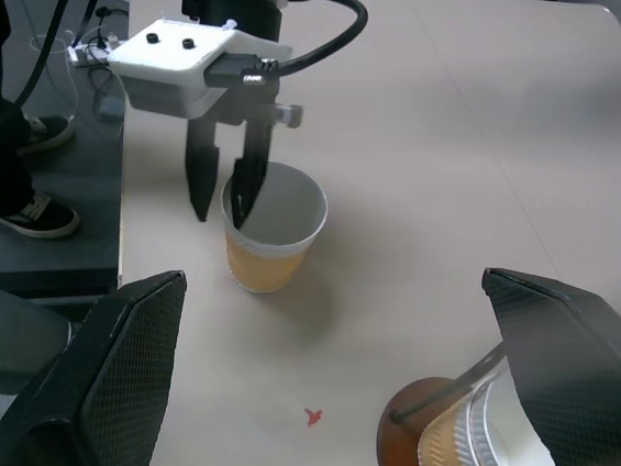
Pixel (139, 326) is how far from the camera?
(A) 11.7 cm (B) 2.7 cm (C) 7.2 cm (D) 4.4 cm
C
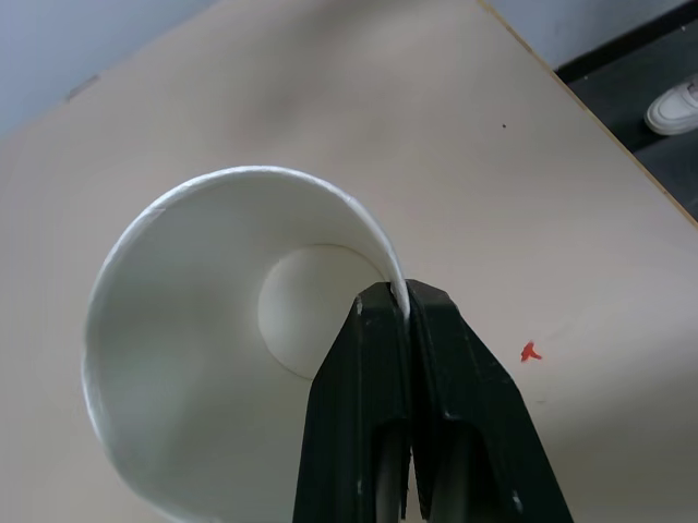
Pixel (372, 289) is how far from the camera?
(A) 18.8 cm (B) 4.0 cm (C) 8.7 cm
C
